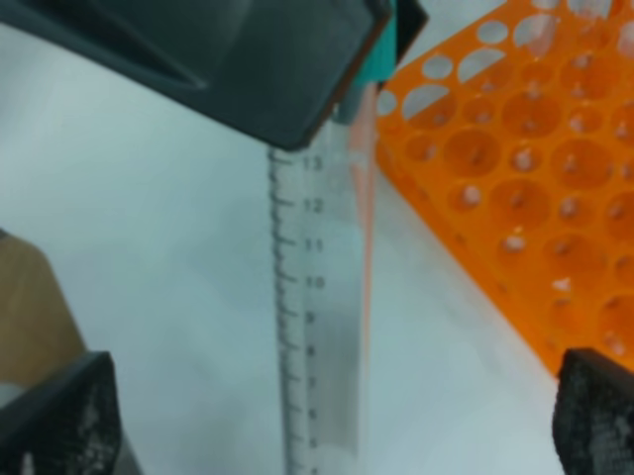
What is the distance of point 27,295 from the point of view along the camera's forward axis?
14.96 inches

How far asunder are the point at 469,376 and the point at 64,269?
0.827 feet

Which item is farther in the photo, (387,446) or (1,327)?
(1,327)

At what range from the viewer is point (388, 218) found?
1.153 ft

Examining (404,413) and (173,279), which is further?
(173,279)

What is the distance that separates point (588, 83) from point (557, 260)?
0.091m

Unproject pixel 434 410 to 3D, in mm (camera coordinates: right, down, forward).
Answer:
(59, 88, 309)

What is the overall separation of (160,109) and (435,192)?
0.719 ft

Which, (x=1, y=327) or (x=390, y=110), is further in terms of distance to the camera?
(x=1, y=327)

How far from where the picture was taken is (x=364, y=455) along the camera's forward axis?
1.009ft

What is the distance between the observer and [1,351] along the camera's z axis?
369mm

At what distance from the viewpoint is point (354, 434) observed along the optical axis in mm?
311

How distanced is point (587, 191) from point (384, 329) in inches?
4.86

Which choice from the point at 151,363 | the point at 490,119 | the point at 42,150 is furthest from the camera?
the point at 42,150

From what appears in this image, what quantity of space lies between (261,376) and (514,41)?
217 mm

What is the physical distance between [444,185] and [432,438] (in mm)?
127

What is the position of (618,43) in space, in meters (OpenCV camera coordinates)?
(0.142, -0.093, 0.289)

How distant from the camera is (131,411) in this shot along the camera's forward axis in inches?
13.37

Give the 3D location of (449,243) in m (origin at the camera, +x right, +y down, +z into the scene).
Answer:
(0.070, 0.003, 0.328)

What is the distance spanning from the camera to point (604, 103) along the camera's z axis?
0.924 ft

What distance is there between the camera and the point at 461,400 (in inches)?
12.12

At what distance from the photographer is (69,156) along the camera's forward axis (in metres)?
0.414

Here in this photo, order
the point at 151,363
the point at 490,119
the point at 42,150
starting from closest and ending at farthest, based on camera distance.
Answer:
1. the point at 490,119
2. the point at 151,363
3. the point at 42,150
